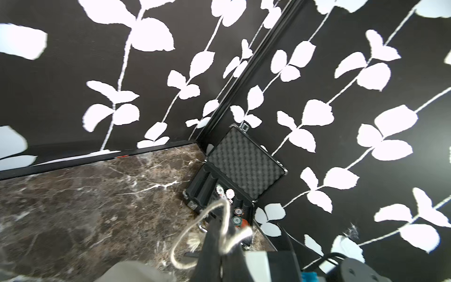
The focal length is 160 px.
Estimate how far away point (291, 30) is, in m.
0.63
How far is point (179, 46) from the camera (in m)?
0.43
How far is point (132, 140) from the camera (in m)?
0.57
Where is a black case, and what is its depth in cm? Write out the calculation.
Pixel: (240, 166)
Edge pixels: (205, 160), (258, 197)
Size in the image = sqrt((258 - 205)**2 + (197 - 160)**2) = 65 px
True size ~ 29.4 cm
Distance = focal length * true size / size in the image = 160 * 29.4 / 65 = 72.4 cm
